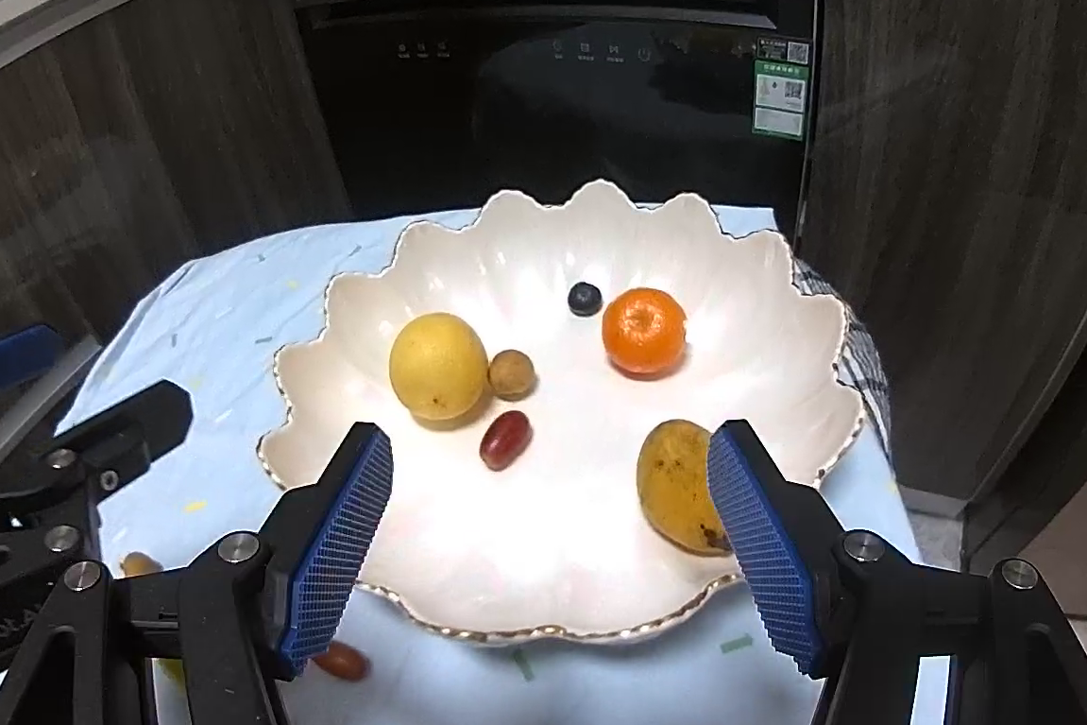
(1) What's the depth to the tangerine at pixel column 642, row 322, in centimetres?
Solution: 31.0 cm
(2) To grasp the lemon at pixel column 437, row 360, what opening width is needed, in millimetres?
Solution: 52 mm
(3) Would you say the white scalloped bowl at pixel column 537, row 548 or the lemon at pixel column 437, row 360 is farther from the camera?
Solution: The lemon
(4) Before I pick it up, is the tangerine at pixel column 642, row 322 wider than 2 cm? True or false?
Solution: True
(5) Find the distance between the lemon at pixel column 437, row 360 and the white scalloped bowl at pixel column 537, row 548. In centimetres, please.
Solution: 10.5 cm
